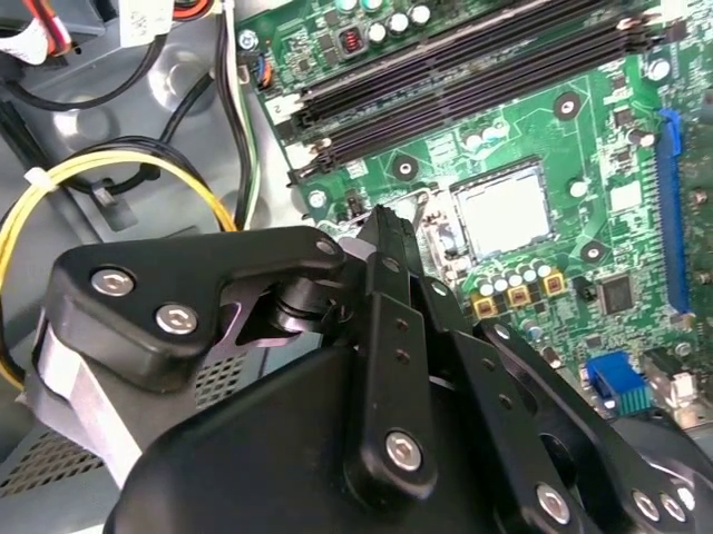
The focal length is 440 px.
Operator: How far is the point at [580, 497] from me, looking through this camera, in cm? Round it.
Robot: 9 centimeters.
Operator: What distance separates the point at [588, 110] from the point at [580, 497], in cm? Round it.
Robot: 17 centimeters.
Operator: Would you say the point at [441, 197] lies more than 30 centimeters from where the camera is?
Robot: No.
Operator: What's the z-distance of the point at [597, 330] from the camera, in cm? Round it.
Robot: 24 centimeters.
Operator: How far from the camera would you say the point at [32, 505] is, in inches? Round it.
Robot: 4 inches.
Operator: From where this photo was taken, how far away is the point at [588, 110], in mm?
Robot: 192 millimeters.
